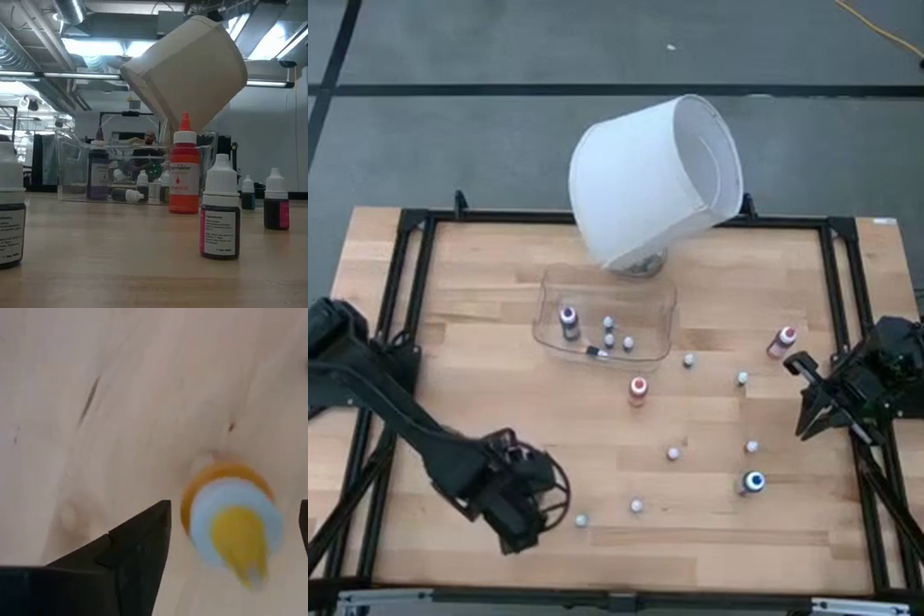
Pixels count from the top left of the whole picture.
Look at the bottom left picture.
closest between the spot at [46, 372] and the spot at [158, 504] = The spot at [158, 504].
distance the spot at [39, 514] to the spot at [158, 504] = 11.7cm.
the spot at [288, 371] depth from viewpoint = 15.9cm.
distance between the spot at [100, 501] and the spot at [46, 372] = 8.5cm.
viewer distance to the spot at [39, 514] = 18.9cm.
range to the spot at [33, 358] = 18.0cm.
distance from camera to the spot at [35, 513] = 19.0cm.
